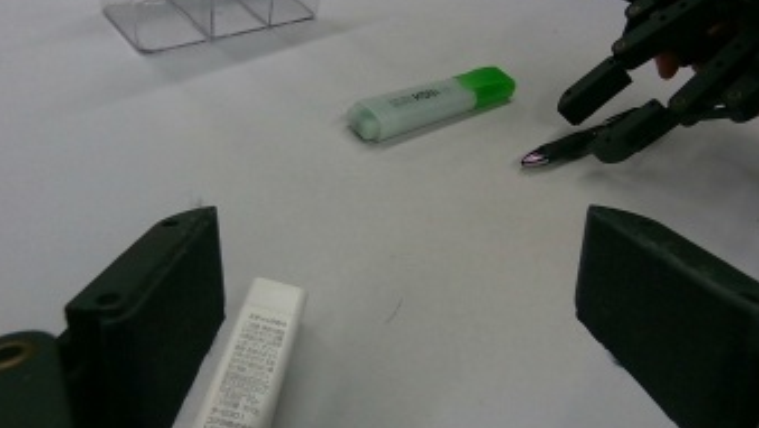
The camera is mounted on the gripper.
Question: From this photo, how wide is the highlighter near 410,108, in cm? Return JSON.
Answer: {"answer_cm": 2.4}

